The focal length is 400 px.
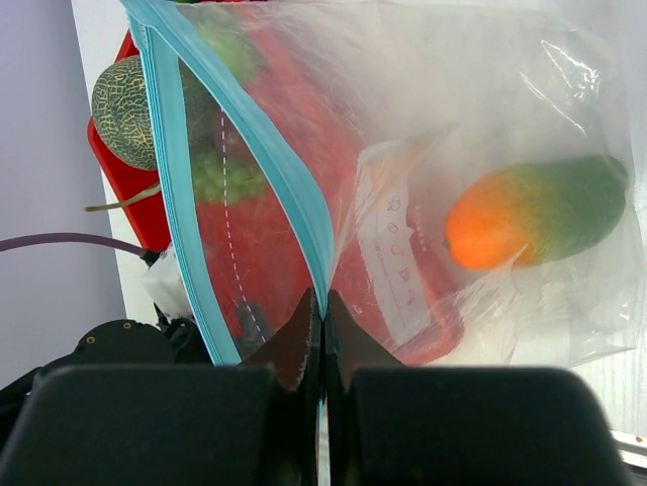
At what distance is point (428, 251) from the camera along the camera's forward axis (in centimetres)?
29.4

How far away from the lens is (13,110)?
59.6cm

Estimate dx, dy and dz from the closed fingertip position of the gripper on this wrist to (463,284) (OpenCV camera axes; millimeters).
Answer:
(103, 8, 144)

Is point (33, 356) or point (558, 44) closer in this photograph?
point (558, 44)

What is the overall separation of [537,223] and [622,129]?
93mm

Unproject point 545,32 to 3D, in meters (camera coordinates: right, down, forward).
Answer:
(0.150, -0.147, 0.269)

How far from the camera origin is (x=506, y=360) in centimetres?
31.2

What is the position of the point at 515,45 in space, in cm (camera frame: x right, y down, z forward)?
(13.3, -14.4, 27.9)

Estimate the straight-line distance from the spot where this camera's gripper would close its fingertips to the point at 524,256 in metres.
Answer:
0.157

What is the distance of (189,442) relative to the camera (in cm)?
3.1

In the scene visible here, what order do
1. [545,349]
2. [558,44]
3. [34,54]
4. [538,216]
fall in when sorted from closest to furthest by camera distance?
[538,216] < [558,44] < [545,349] < [34,54]

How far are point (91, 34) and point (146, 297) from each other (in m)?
0.414

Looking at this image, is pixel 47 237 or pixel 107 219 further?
pixel 107 219

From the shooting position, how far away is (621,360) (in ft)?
0.926

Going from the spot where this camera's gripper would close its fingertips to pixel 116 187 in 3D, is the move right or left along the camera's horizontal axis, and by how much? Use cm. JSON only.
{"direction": "left", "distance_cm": 25.8}

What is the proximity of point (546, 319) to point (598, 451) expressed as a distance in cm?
30.2

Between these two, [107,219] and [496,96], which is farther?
[107,219]

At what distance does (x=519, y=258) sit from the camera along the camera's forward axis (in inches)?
9.70

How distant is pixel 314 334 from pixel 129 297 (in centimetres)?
66.6

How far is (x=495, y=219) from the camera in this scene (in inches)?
9.63

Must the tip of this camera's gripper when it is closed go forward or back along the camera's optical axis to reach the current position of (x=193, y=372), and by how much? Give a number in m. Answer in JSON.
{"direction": "back", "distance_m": 0.114}

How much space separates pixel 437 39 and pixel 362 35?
0.060 meters

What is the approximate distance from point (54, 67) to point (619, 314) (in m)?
0.820

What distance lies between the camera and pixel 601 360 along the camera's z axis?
11.39 inches

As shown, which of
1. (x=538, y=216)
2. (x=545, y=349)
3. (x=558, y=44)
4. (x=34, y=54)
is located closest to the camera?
(x=538, y=216)

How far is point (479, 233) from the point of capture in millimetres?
250

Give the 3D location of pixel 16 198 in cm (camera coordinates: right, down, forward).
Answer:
(-47.6, -7.4, 60.0)
